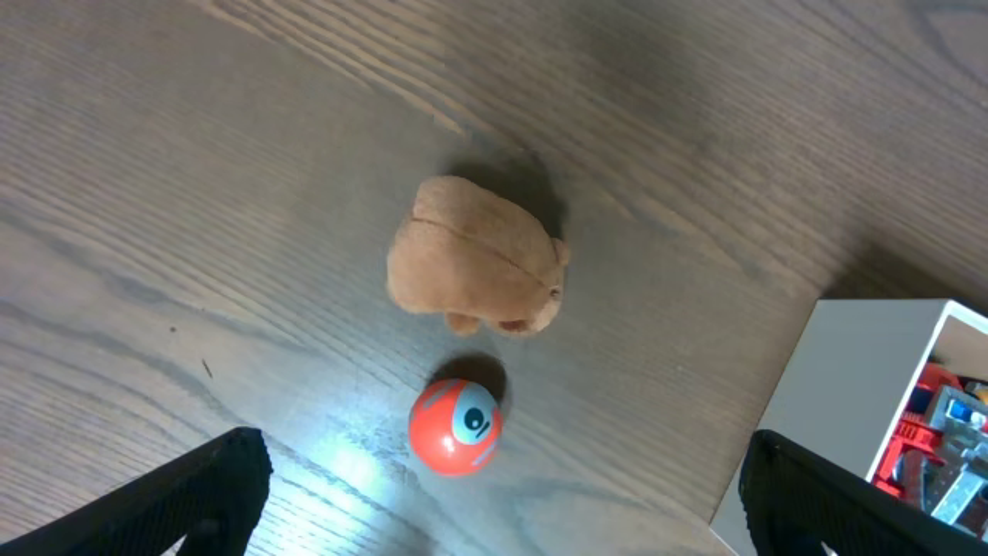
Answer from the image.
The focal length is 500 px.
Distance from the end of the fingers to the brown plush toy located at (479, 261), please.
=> roughly 173 millimetres
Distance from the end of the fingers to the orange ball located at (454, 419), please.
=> roughly 203 millimetres
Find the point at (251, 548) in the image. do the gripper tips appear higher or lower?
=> higher
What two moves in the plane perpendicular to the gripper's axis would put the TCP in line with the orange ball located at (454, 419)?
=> 24 millimetres to the left; 129 millimetres down
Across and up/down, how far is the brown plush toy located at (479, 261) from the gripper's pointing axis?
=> 9 millimetres to the left; 36 millimetres down
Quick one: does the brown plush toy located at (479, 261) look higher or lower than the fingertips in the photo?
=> higher
